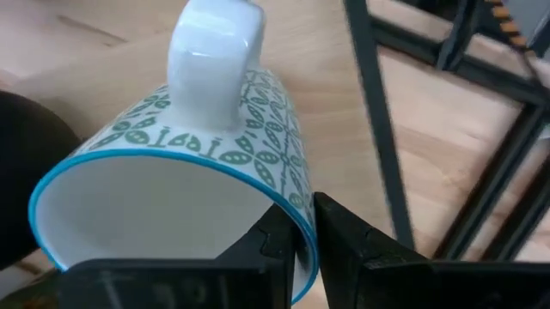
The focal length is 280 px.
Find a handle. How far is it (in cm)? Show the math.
Pixel: (218, 31)
Edges: (169, 55), (247, 68)
Span in pixels = √((247 - 169)² + (68 - 55)²) = 79 px
Physical span ≈ 2.1 cm
Distance = focal length · physical span / span in pixels = 280 · 2.1 / 79 = 7.4 cm
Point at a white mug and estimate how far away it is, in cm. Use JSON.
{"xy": [163, 189], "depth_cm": 12.1}
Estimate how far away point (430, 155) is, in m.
0.331
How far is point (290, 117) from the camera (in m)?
0.118
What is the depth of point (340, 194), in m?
0.187
